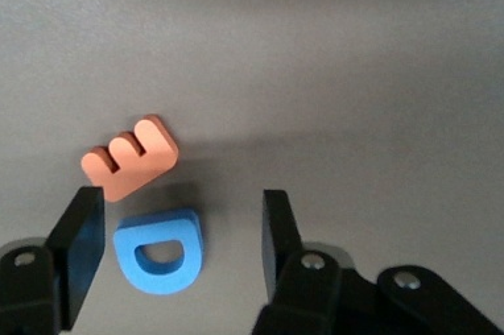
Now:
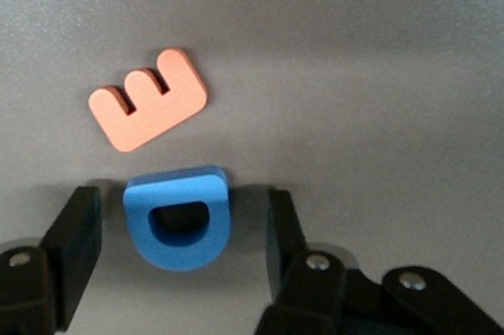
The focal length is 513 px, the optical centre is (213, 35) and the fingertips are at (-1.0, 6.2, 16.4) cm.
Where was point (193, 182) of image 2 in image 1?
[169, 225]
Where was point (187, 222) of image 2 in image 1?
[166, 256]
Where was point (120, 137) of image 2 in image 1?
[108, 190]
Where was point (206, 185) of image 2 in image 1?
[180, 226]
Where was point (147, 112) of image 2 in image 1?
[128, 171]
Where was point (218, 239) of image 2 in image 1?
[192, 268]
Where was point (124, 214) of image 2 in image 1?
[115, 250]
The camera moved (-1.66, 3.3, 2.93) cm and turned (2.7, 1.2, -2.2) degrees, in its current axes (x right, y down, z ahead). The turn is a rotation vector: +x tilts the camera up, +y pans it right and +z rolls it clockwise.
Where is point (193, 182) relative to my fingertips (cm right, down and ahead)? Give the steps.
Match in image 1: (169, 225)
Lens distortion: small
Without the rotation = (169, 225) rotated by (-2.7, -1.2, 2.2) degrees = (149, 251)
Parallax in y = 251 - 182 = 69 px
Pixels from centre = 251 - 35 = 216 px
Depth = (focal length * move down - pixels from centre * move ahead) / parallax = (513 * 3.3 - 216 * 2.93) / 69 = (1692.9 - 632.88) / 69 = 1060.02 / 69 = 15.4 cm
Right of the camera = (x - centre x) * depth / focal length = (193 - 213) * 15.4 / 513 = -0.6 cm
Down from the camera = (y - centre y) * depth / focal length = (182 - 35) * 15.4 / 513 = 4.4 cm
From the fingertips = (right, down, depth) - fingertips = (-0.6, 4.4, 15.4) - (-1.0, 6.2, 16.4) = (0.4, -1.8, -1.0) cm
Is that point where the fingertips would close? no
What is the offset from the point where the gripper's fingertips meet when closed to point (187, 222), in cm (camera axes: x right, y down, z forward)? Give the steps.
Match in image 1: (166, 256)
Lens distortion: small
Without the rotation = (166, 256) rotated by (-2.7, -1.2, 2.2) degrees = (145, 284)
Parallax in y = 284 - 222 = 62 px
Pixels from centre = 284 - 35 = 249 px
Depth = (focal length * move down - pixels from centre * move ahead) / parallax = (513 * 3.3 - 249 * 2.93) / 62 = (1692.9 - 729.57) / 62 = 963.33 / 62 = 15.5 cm
Right of the camera = (x - centre x) * depth / focal length = (187 - 213) * 15.5 / 513 = -0.8 cm
Down from the camera = (y - centre y) * depth / focal length = (222 - 35) * 15.5 / 513 = 5.7 cm
From the fingertips = (right, down, depth) - fingertips = (-0.8, 5.7, 15.5) - (-1.0, 6.2, 16.4) = (0.2, -0.5, -0.9) cm
Is that point where the fingertips would close? yes
